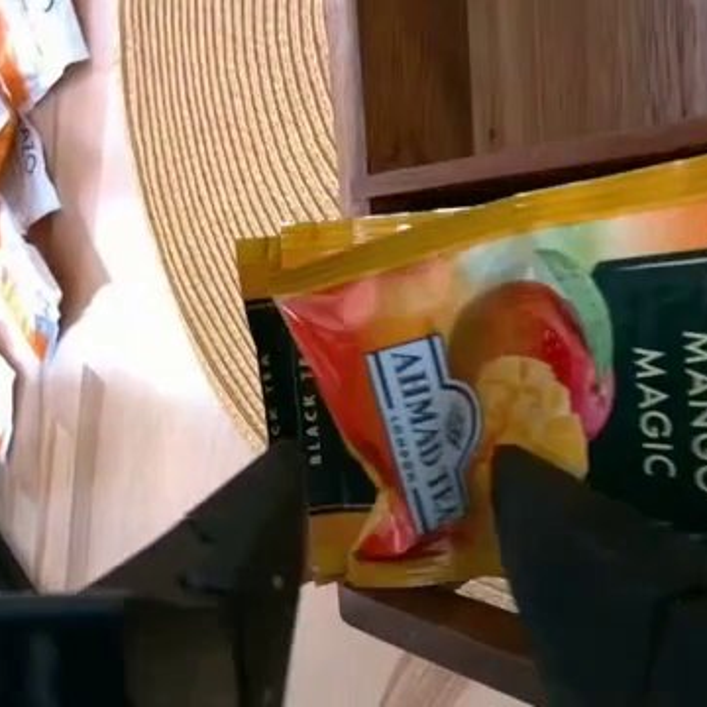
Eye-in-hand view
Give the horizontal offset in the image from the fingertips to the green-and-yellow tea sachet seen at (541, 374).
Something like 2.0 centimetres to the right.
